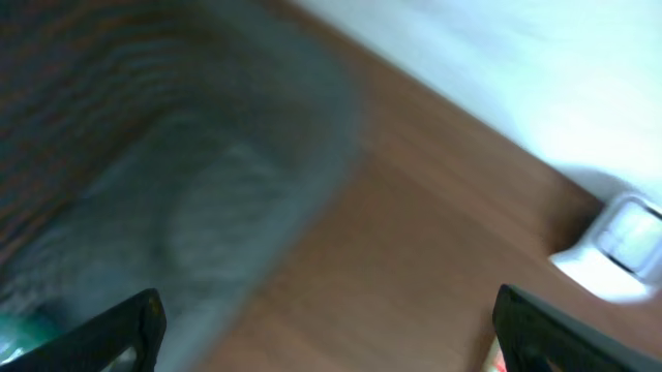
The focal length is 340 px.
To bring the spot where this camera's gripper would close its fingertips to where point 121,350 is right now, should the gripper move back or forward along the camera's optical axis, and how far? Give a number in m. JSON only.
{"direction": "back", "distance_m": 0.019}

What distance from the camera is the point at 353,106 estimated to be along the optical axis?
1.757 feet

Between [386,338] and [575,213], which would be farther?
[575,213]

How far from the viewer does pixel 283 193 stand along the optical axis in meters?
0.46

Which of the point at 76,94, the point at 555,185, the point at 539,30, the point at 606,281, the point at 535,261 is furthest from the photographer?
the point at 555,185

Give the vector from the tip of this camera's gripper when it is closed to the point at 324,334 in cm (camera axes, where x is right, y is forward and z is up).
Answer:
(-0.9, 35.1, -16.2)

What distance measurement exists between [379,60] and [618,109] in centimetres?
33.2

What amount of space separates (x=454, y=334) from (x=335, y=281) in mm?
180

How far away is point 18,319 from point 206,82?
0.37 m

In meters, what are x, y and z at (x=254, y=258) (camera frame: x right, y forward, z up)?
(-0.102, 0.445, -0.095)

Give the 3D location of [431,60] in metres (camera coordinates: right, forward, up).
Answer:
(0.154, 0.515, 0.195)

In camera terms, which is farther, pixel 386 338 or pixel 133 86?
pixel 386 338

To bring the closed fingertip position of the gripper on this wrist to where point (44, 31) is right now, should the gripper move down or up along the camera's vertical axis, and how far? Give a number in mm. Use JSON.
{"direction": "up", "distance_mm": 168}

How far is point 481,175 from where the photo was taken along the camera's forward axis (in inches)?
20.69

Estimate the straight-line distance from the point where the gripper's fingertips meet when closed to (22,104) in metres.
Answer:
0.37

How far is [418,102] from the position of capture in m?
0.55

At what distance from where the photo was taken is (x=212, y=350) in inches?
16.92

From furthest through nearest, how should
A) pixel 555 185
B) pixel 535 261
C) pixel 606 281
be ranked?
pixel 555 185
pixel 535 261
pixel 606 281

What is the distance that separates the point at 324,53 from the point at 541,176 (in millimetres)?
404

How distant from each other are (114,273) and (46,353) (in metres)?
0.42

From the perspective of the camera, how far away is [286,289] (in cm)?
45.7

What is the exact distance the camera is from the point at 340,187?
1.639ft

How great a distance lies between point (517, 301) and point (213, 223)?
1.347 feet

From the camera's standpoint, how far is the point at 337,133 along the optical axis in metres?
0.52

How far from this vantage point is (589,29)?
344 mm

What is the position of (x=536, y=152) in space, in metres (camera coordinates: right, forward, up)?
(0.329, 0.535, 0.056)

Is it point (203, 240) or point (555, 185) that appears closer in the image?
point (203, 240)
